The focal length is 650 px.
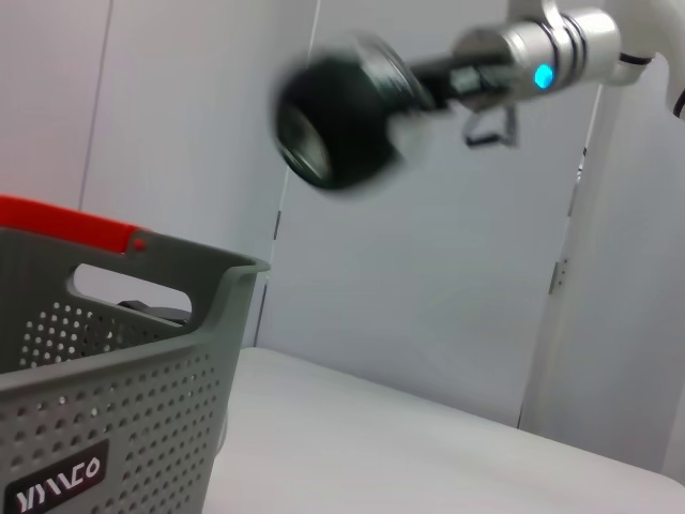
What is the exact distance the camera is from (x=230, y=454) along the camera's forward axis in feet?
1.961

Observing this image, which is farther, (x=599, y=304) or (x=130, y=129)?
(x=599, y=304)

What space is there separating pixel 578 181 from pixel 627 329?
20.4 centimetres

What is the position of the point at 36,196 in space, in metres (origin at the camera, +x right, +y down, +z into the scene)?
(-0.260, -0.056, 0.574)

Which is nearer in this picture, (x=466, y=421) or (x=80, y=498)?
(x=80, y=498)

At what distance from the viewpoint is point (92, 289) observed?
695 mm

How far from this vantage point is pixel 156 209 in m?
0.729

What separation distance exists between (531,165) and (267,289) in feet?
1.381

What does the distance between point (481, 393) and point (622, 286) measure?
0.762 ft

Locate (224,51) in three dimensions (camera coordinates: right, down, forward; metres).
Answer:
(-0.135, -0.253, 0.793)

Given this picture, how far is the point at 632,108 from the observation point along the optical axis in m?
0.840

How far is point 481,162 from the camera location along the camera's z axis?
885 mm

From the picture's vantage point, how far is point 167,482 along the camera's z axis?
0.372 m

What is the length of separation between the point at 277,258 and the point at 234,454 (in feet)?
1.401

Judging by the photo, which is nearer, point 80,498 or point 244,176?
point 80,498

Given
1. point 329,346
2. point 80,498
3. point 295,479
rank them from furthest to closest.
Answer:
point 329,346, point 295,479, point 80,498

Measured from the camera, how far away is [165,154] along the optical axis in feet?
2.381

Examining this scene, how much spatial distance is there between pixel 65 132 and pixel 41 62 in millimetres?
64

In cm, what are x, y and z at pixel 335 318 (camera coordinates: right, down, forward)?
(-0.1, 8.5, 96.0)

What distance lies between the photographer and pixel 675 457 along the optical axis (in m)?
0.855

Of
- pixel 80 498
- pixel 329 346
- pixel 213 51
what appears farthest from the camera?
pixel 329 346

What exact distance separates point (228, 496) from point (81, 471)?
0.802ft

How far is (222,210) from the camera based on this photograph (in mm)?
849
